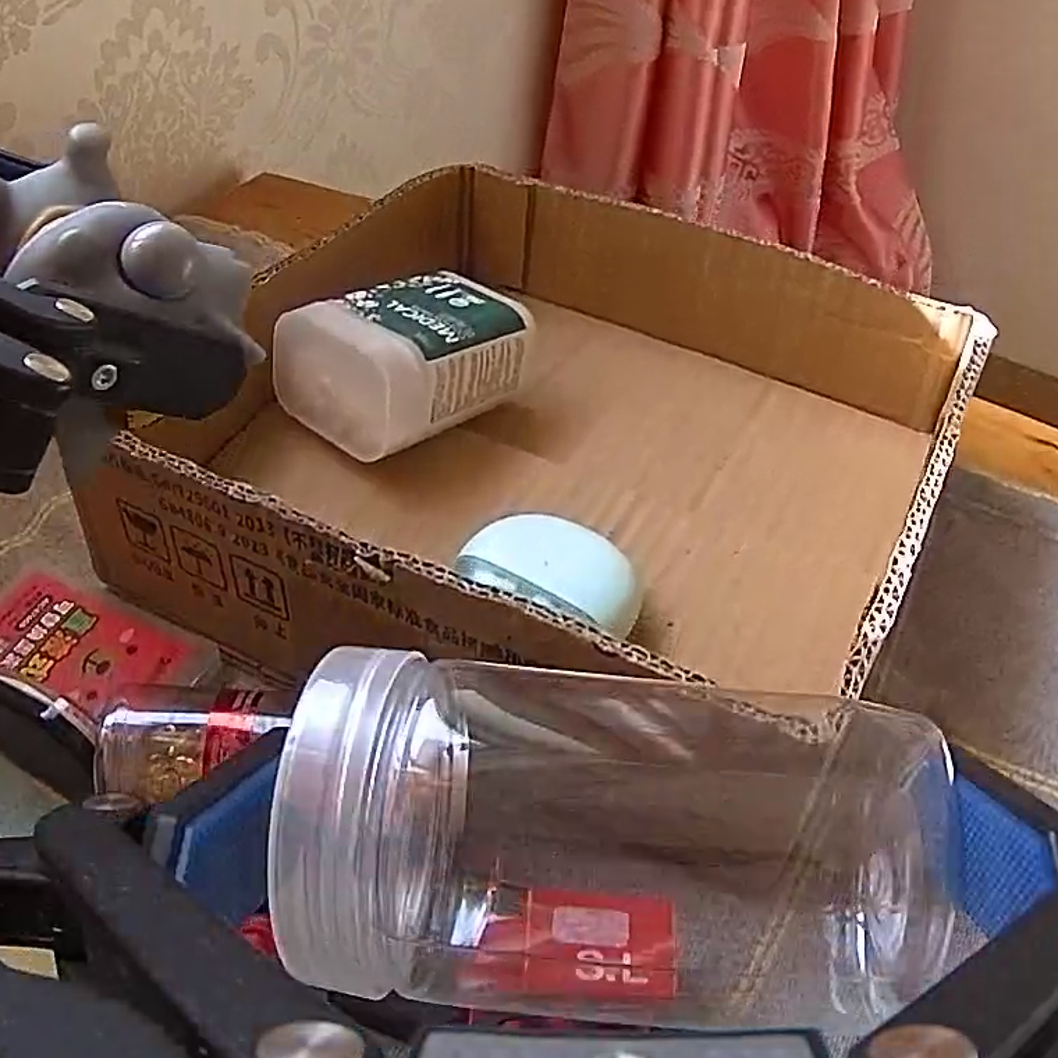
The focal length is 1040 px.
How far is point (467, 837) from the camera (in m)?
0.119
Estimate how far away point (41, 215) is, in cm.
19.3
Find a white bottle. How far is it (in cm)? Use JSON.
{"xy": [404, 370], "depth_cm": 35.1}
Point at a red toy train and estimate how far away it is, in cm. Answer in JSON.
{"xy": [578, 955], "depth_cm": 11.6}
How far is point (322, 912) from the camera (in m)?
0.113
